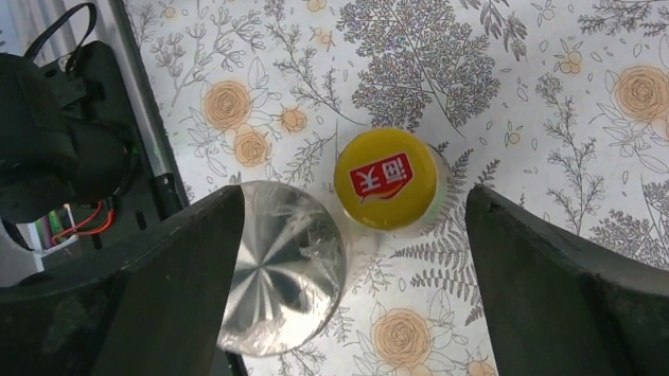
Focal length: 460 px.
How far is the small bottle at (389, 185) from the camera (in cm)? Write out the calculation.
Real span ~ 3.2 cm
Edge pixels: (383, 230), (398, 129)
Apparent span = sqrt((398 - 383)**2 + (230 - 129)**2) = 102 px
Depth = focal length * real span / apparent span = 460 * 3.2 / 102 = 14.4 cm
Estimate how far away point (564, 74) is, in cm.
32.2
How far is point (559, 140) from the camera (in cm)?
31.6
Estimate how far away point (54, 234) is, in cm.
36.1
